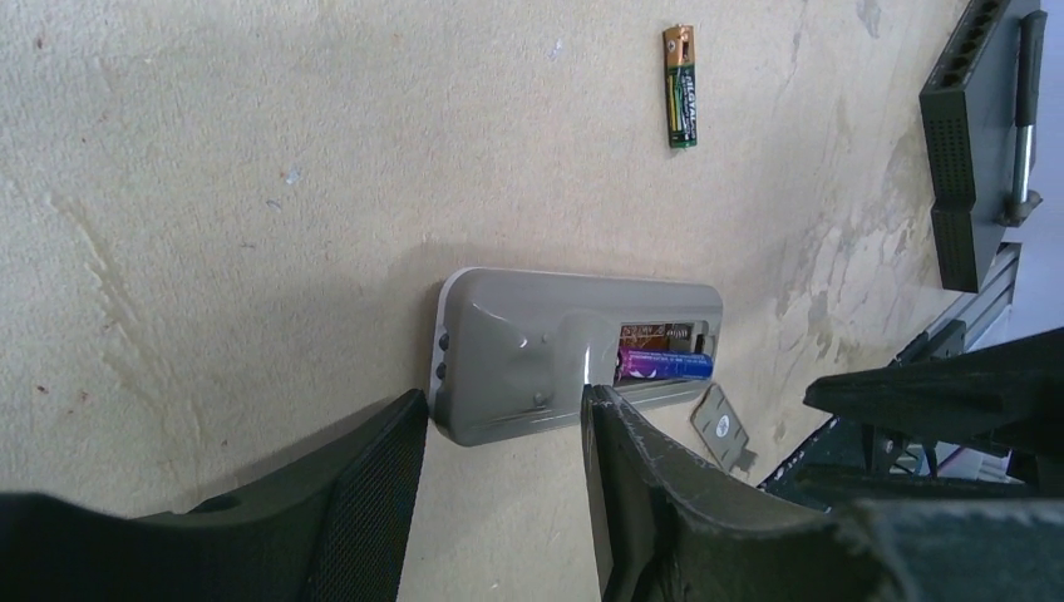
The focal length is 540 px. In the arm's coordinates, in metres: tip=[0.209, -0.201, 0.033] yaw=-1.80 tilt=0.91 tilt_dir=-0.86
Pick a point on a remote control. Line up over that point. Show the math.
Remote control: pixel (540, 346)
Where the gripper would land: (506, 391)
Error right in the image ≈ 0.010 m
Error up in the image ≈ 0.013 m
Image right, in the arm's axes = (cos(yaw), sin(yaw)) = (cos(-1.80), sin(-1.80)) = (-0.227, -0.974)
Image up, in the arm's axes = (-sin(yaw), cos(yaw)) = (0.974, -0.227)
Move = error right × image right + error up × image up = 0.010 × (-0.227, -0.974) + 0.013 × (0.974, -0.227) = (0.010, -0.013) m
Goal = tip + move = (0.209, -0.201) + (0.010, -0.013) = (0.219, -0.214) m
Length of the move = √(0.010² + (-0.013)²) = 0.016 m
Lined up to begin with (within 0.02 m)? 0.016 < 0.02, so yes
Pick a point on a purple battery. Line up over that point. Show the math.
Purple battery: pixel (665, 365)
Where the gripper would land: (506, 391)
Error right in the image ≈ 0.067 m
Error up in the image ≈ -0.003 m
Image right, in the arm's axes = (cos(yaw), sin(yaw)) = (cos(-1.80), sin(-1.80)) = (-0.227, -0.974)
Image up, in the arm's axes = (-sin(yaw), cos(yaw)) = (0.974, -0.227)
Move = error right × image right + error up × image up = 0.067 × (-0.227, -0.974) + (-0.003) × (0.974, -0.227) = (-0.018, -0.065) m
Goal = tip + move = (0.209, -0.201) + (-0.018, -0.065) = (0.191, -0.266) m
Length of the move = √((-0.018)² + (-0.065)²) = 0.067 m
Lined up to begin with (within 0.02 m)? 0.067 ≥ 0.02, so no
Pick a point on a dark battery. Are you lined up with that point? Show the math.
Dark battery: pixel (680, 87)
Where the gripper would land: (506, 391)
Error right in the image ≈ 0.086 m
Error up in the image ≈ 0.097 m
Image right, in the arm's axes = (cos(yaw), sin(yaw)) = (cos(-1.80), sin(-1.80)) = (-0.227, -0.974)
Image up, in the arm's axes = (-sin(yaw), cos(yaw)) = (0.974, -0.227)
Move = error right × image right + error up × image up = 0.086 × (-0.227, -0.974) + 0.097 × (0.974, -0.227) = (0.075, -0.106) m
Goal = tip + move = (0.209, -0.201) + (0.075, -0.106) = (0.284, -0.307) m
Length of the move = √(0.075² + (-0.106)²) = 0.130 m
Lined up (within 0.02 m)? 0.130 ≥ 0.02, so no
